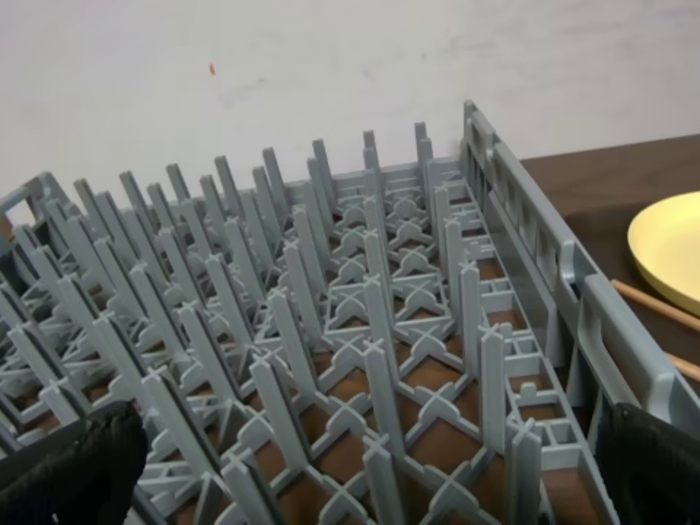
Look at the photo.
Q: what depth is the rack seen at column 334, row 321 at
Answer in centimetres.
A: approx. 36.7 centimetres
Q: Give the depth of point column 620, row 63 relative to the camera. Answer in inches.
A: approx. 20.5 inches
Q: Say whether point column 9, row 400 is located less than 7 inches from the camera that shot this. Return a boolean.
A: false
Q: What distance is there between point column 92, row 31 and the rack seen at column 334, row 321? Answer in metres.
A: approx. 0.438 metres
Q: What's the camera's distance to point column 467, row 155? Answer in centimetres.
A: approx. 48.9 centimetres
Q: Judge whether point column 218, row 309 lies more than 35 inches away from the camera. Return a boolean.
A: false
